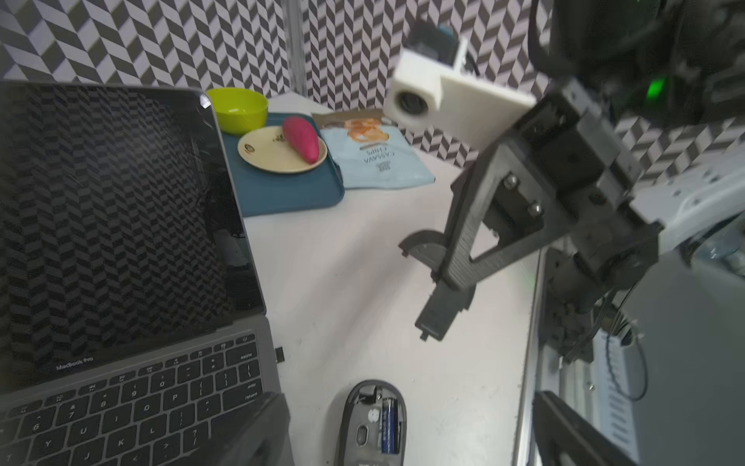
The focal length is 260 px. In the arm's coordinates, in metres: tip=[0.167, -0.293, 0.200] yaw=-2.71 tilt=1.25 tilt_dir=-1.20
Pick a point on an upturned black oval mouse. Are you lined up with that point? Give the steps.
Upturned black oval mouse: at (372, 423)
Spot straight below the gripper: (346, 462)
Error right in the picture ~ 0.021 m
Error up in the picture ~ 0.026 m
Picture right, in the arm's axes = (cos(yaw), sin(yaw)) = (cos(-2.71), sin(-2.71)) = (-0.908, -0.418)
Picture up, in the arm's axes = (-sin(yaw), cos(yaw)) = (0.418, -0.908)
Move = error right * picture right + error up * picture up = 0.021 * (-0.908, -0.418) + 0.026 * (0.418, -0.908) = (-0.008, -0.032) m
Goal = tip + move = (0.167, -0.293) + (-0.008, -0.032) = (0.159, -0.325) m
Distance to move = sqrt((-0.008)**2 + (-0.032)**2) = 0.033 m
Lined up (within 0.02 m)? 0.033 >= 0.02, so no
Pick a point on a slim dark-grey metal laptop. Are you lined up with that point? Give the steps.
Slim dark-grey metal laptop: at (121, 404)
Spot straight below the gripper: (346, 462)
Error right in the picture ~ -0.193 m
Error up in the picture ~ 0.033 m
Picture right, in the arm's axes = (cos(yaw), sin(yaw)) = (cos(-2.71), sin(-2.71)) = (-0.908, -0.418)
Picture up, in the arm's axes = (-sin(yaw), cos(yaw)) = (0.418, -0.908)
Move = error right * picture right + error up * picture up = -0.193 * (-0.908, -0.418) + 0.033 * (0.418, -0.908) = (0.189, 0.051) m
Goal = tip + move = (0.167, -0.293) + (0.189, 0.051) = (0.356, -0.242) m
Distance to move = sqrt(0.189**2 + 0.051**2) = 0.196 m
Lined up (within 0.02 m)? 0.196 >= 0.02, so no
